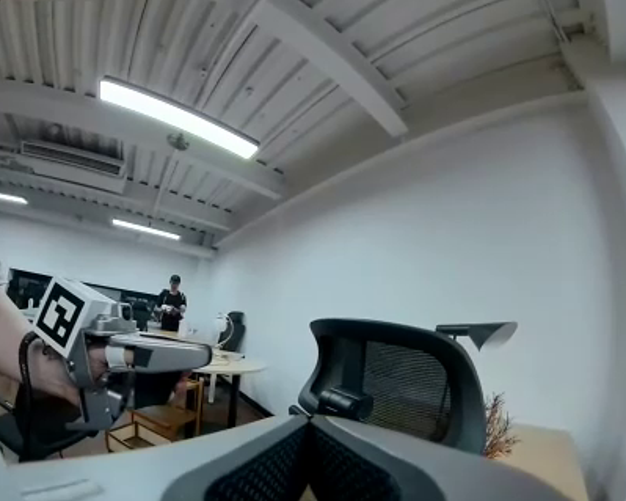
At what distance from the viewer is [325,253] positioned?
2260 millimetres

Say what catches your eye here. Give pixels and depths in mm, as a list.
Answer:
- chair (402, 368): 280 mm

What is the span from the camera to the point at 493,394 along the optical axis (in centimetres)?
92.8

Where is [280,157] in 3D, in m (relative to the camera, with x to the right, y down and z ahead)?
(-0.369, -1.062, 2.691)

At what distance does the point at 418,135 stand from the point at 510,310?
1.355 m

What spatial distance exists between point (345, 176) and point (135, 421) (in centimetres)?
275.4

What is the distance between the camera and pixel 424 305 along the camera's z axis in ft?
4.642

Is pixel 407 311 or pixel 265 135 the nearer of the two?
pixel 407 311

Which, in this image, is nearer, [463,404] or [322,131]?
[463,404]

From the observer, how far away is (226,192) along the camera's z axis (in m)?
3.516

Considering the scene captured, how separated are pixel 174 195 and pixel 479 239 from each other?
13.296 feet

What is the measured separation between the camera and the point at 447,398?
0.782ft

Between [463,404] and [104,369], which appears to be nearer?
[104,369]

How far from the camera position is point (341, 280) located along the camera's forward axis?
6.617ft

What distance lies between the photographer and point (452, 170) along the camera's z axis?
4.952 feet

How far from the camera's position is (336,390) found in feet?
0.984

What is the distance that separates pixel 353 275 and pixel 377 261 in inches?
9.45

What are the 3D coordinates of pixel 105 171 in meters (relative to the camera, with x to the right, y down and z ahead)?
(-2.454, -1.062, 2.329)
